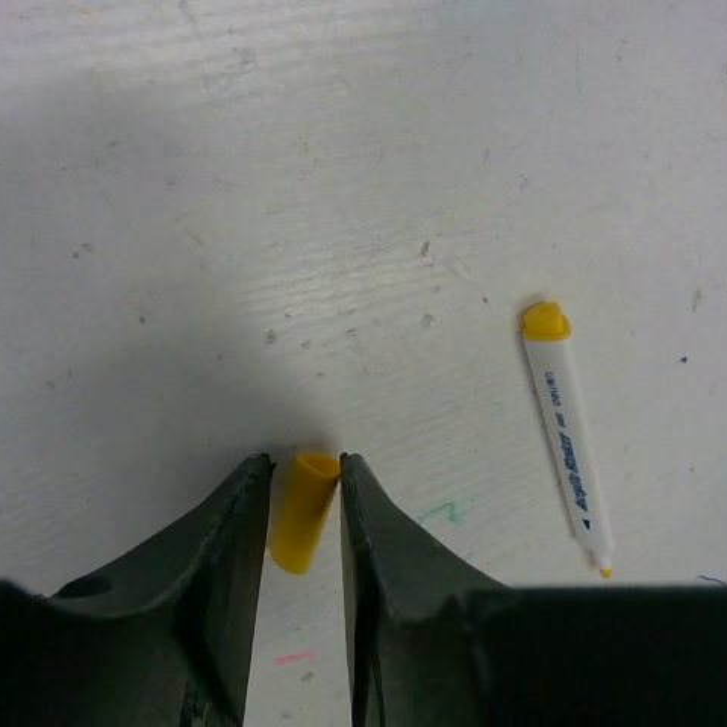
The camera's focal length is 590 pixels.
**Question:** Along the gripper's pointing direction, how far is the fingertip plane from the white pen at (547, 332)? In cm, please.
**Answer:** 3.2 centimeters

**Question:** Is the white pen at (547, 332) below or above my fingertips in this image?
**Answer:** Above

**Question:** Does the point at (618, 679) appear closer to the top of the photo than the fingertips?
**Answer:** No

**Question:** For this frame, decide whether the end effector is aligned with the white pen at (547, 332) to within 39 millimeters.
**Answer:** No

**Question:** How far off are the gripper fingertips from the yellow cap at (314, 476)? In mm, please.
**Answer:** 3 millimeters

